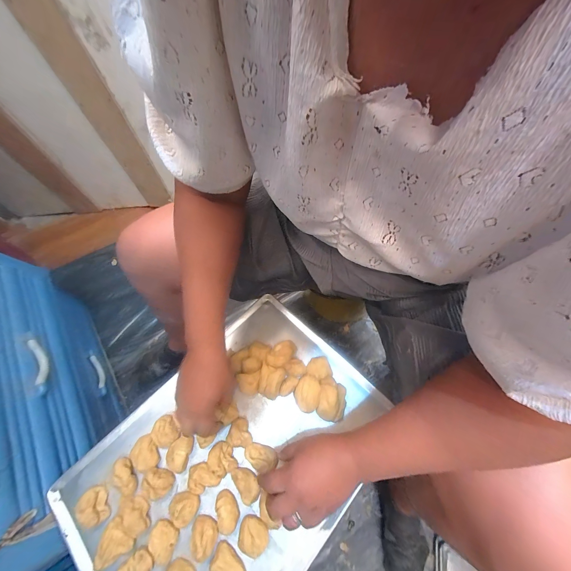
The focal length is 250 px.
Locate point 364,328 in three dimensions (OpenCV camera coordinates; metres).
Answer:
(0.257, 0.138, 0.798)

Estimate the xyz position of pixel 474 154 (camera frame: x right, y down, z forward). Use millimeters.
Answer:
(98, -68, 127)

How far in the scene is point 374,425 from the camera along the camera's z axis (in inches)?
11.53

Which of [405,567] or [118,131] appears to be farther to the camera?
[118,131]

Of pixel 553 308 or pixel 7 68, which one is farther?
pixel 7 68

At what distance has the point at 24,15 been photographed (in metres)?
0.49

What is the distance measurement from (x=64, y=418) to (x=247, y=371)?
348mm

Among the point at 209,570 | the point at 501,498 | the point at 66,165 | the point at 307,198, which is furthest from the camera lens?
the point at 66,165

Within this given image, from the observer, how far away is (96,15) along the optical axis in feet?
1.65

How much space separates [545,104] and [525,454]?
0.26 metres

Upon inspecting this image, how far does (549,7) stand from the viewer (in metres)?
0.09

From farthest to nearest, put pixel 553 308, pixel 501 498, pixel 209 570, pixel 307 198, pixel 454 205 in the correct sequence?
pixel 209 570, pixel 501 498, pixel 307 198, pixel 454 205, pixel 553 308

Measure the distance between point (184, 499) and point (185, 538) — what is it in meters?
0.05

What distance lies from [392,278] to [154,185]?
904mm

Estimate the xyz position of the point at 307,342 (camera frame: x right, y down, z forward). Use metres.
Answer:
(0.043, 0.110, 0.469)

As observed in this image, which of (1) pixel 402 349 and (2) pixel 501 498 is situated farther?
(1) pixel 402 349

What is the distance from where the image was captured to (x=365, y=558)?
1.800 ft

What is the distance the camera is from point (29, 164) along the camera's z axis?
0.82m

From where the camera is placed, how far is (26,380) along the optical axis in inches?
16.65

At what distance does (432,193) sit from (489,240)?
59mm

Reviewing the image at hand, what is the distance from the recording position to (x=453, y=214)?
0.540 feet

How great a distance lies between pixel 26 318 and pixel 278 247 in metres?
0.54

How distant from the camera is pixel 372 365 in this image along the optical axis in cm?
74.9
